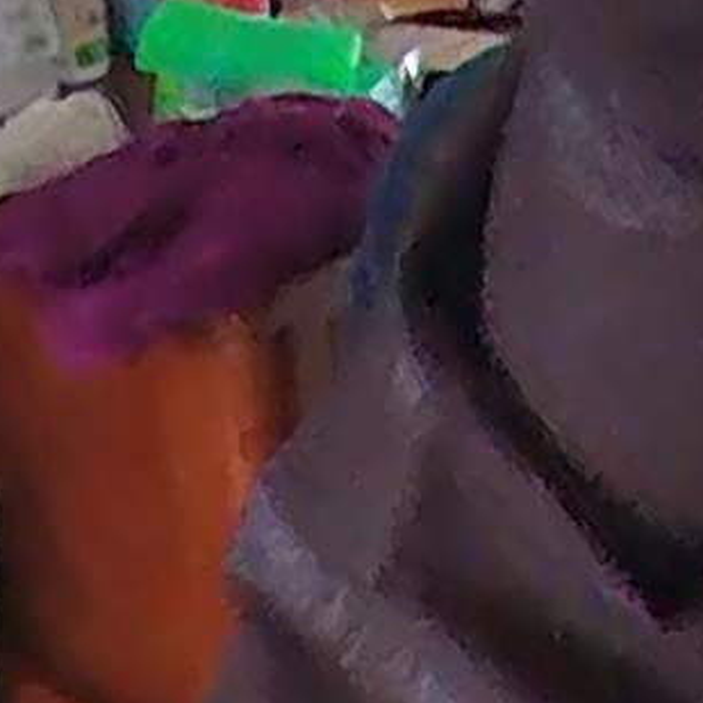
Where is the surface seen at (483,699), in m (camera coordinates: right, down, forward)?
(0.031, 0.082, 0.335)

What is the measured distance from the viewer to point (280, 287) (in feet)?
1.927

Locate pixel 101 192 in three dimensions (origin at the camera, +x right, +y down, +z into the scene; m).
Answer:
(-0.100, -0.063, 0.566)

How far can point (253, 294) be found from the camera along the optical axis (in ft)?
1.908

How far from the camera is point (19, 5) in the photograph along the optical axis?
75.9 centimetres

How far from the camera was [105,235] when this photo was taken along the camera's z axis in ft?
1.827

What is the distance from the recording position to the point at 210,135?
0.586m

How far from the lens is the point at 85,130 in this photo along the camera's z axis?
0.710 m

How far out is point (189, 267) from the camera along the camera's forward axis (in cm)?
56.6

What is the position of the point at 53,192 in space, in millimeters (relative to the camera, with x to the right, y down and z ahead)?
(-122, -65, 578)

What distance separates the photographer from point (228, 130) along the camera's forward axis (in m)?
0.585

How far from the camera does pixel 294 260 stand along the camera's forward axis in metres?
0.584
